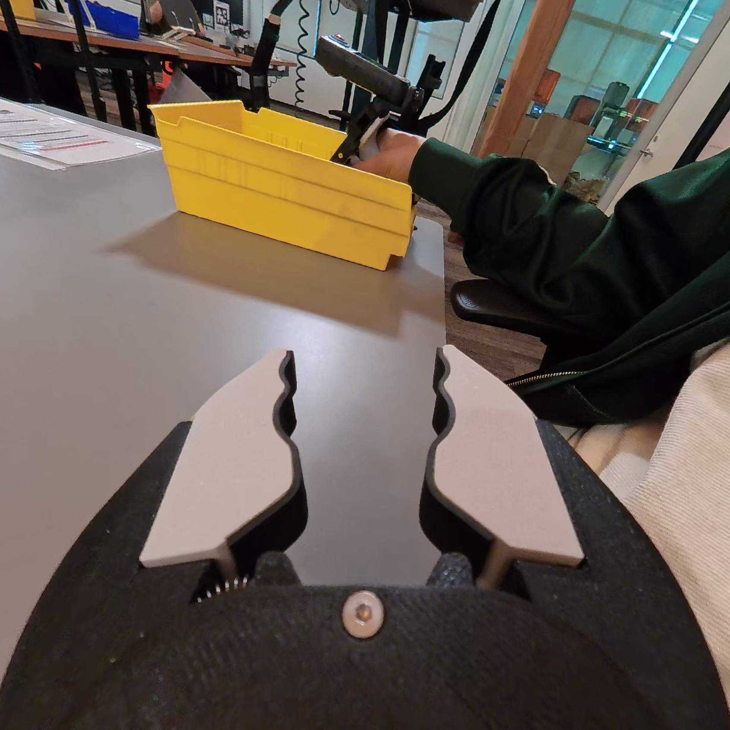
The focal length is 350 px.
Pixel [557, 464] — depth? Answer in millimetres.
77
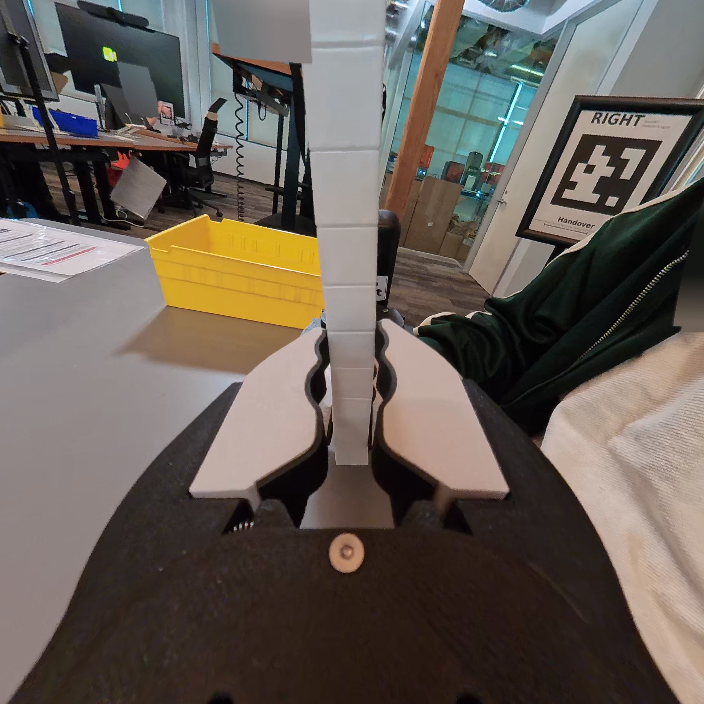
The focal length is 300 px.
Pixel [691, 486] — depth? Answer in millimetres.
207
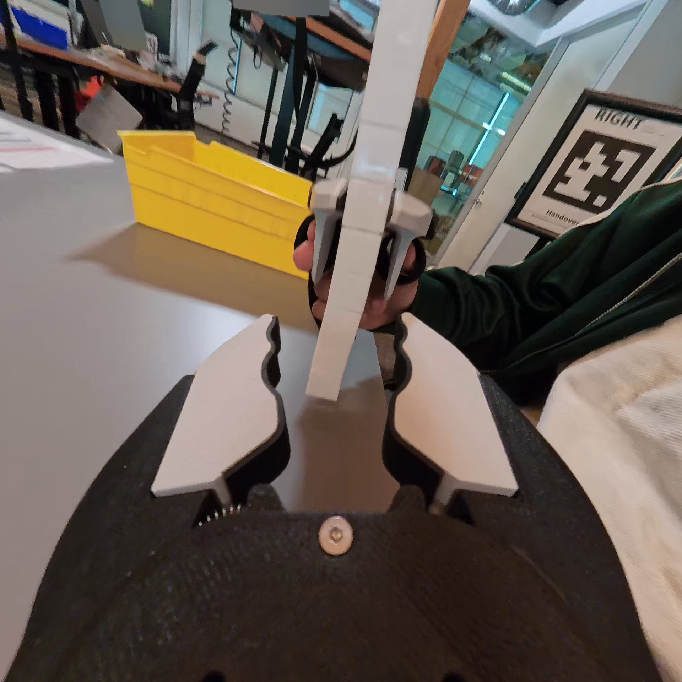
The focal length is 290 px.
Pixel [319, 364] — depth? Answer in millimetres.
169
